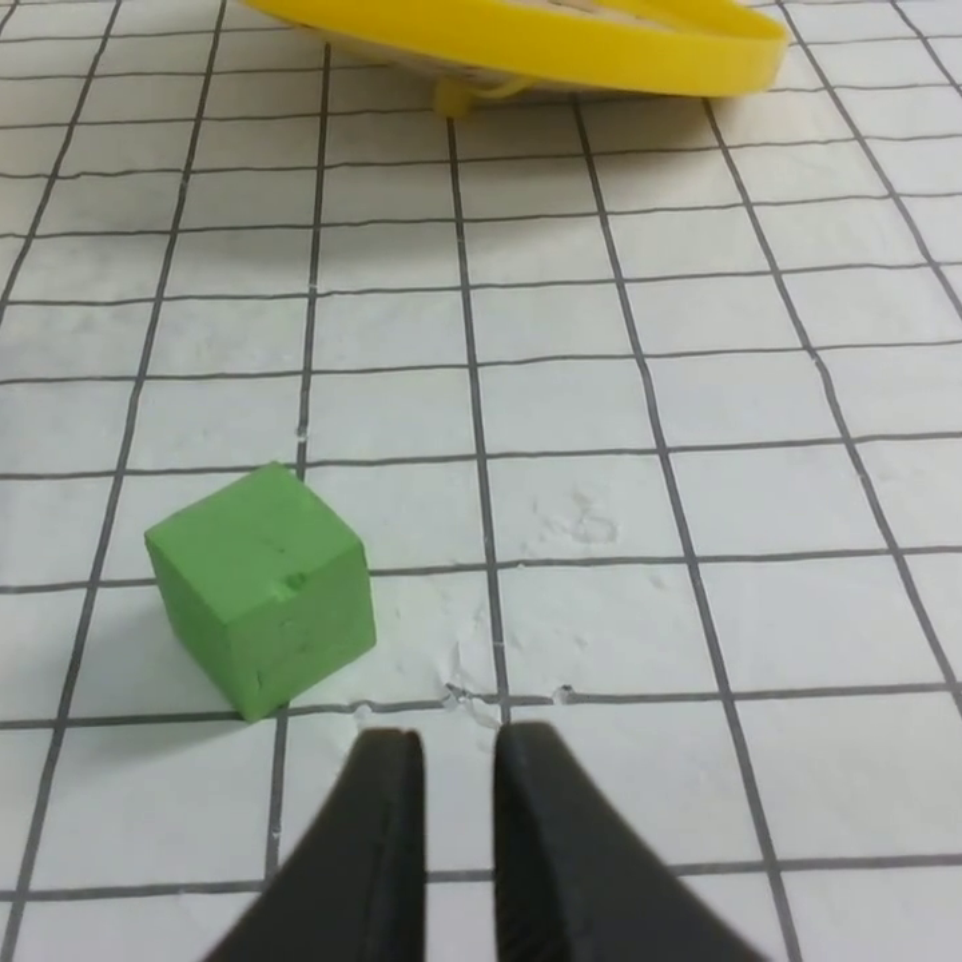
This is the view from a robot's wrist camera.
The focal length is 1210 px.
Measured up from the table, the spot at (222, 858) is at 0.0 cm.
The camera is 21.5 cm above the table.
